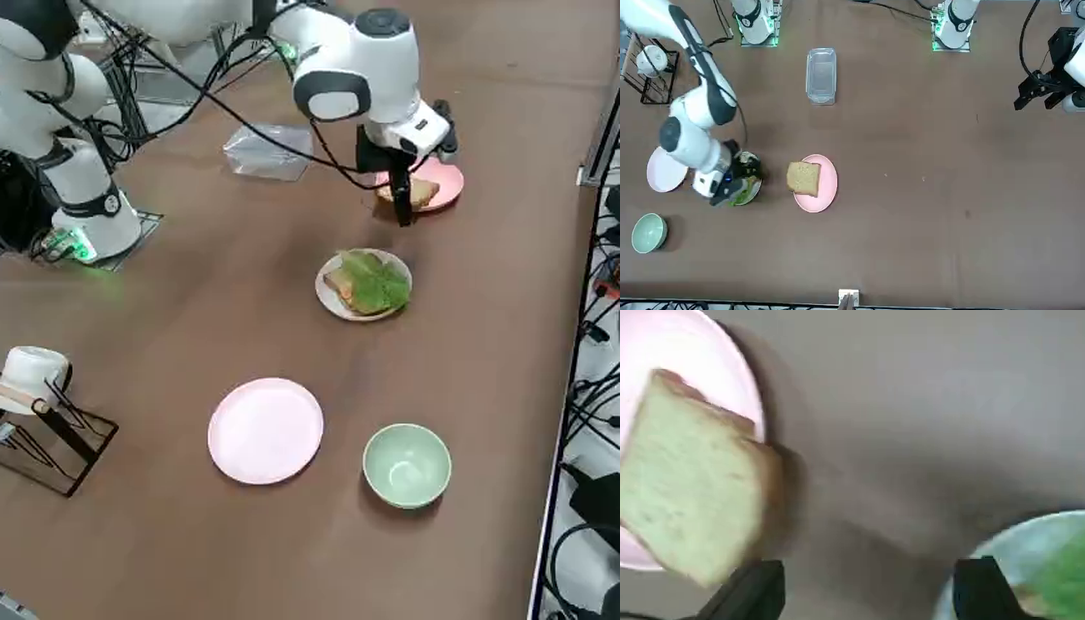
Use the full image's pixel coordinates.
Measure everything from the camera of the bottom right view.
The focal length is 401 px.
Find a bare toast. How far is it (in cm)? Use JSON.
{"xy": [685, 478], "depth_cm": 26.1}
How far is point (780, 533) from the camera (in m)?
0.295
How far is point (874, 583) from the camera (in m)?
0.281
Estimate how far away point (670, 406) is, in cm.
27.4
